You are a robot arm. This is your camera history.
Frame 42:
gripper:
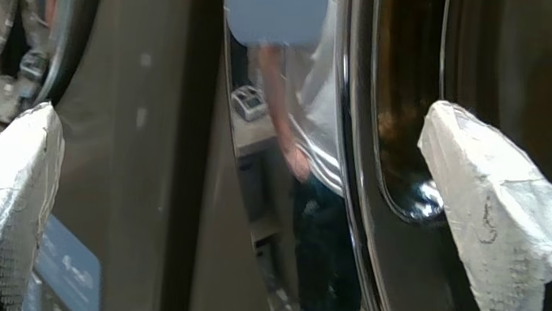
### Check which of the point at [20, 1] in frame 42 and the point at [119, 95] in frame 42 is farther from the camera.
The point at [20, 1] in frame 42.

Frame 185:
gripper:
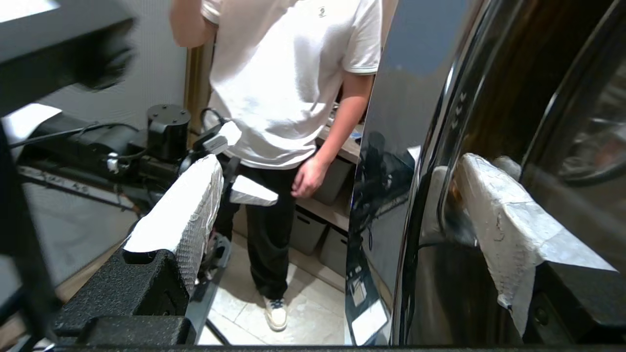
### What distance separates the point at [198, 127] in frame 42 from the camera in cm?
36.4 cm.

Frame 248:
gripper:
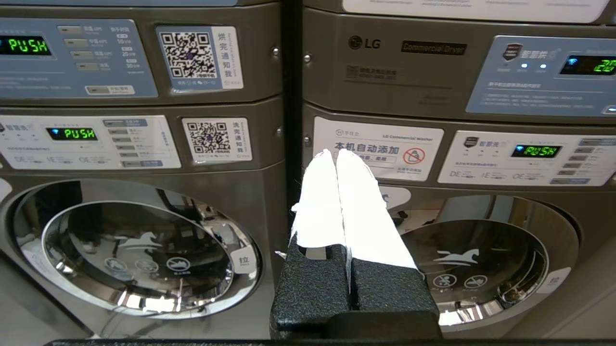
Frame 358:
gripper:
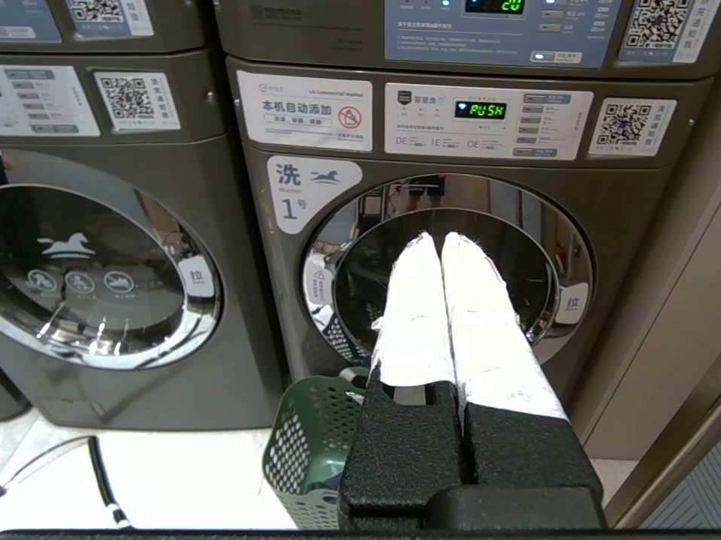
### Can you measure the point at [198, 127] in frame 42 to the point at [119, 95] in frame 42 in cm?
6.2 cm.

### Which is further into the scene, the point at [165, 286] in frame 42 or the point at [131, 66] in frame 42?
The point at [165, 286] in frame 42.

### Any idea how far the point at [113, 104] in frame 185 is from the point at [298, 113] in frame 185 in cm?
66.0 cm.

